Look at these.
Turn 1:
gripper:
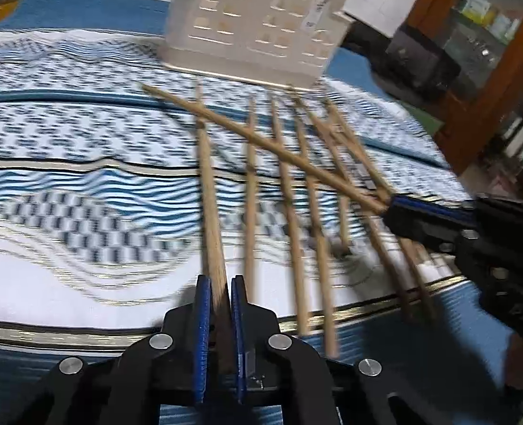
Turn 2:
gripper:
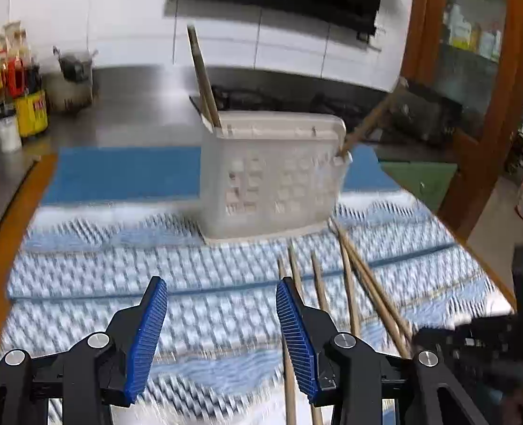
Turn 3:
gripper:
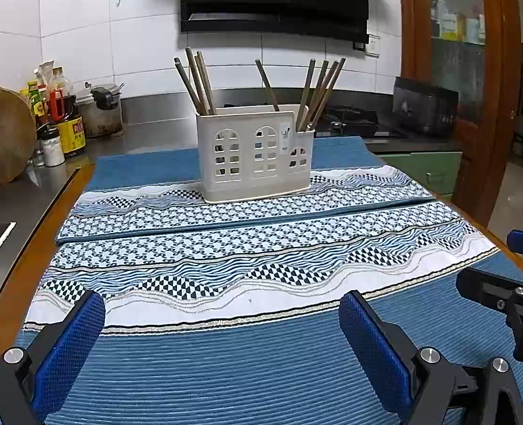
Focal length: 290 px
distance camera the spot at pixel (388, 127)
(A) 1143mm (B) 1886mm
A
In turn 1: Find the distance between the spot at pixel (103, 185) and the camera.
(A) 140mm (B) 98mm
A
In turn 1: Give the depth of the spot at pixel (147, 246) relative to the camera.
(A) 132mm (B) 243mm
A
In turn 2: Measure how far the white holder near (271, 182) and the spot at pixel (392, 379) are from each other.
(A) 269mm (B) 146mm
A
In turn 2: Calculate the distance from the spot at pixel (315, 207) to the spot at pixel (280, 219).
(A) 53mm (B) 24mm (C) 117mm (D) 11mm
A
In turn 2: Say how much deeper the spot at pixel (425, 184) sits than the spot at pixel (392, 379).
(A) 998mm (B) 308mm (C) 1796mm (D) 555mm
A
